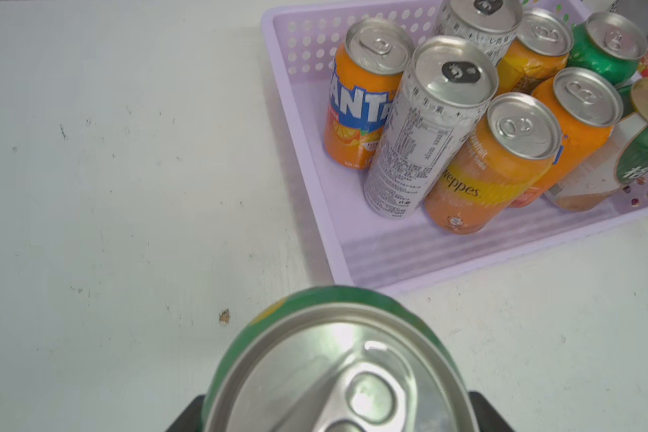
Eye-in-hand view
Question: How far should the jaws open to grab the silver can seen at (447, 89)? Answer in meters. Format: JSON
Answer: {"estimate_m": 0.052}

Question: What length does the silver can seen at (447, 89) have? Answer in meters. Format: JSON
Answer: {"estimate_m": 0.147}

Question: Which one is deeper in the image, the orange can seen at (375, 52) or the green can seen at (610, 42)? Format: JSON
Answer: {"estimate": "green can"}

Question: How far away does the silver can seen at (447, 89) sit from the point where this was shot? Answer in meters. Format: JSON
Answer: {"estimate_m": 0.210}

